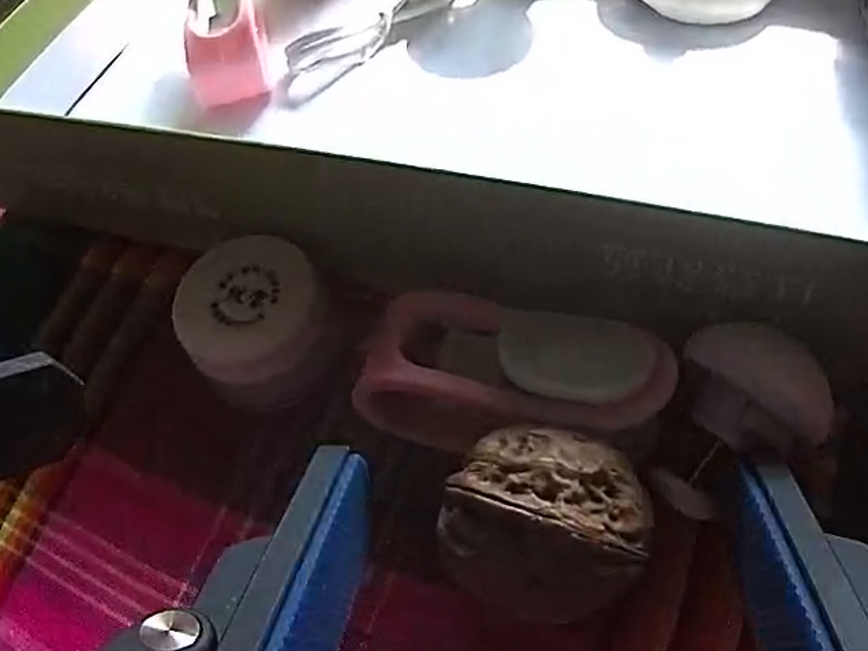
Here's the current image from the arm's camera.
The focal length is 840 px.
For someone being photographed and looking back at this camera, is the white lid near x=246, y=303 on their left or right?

right

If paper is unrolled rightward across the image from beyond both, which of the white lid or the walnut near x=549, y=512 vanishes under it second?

the walnut

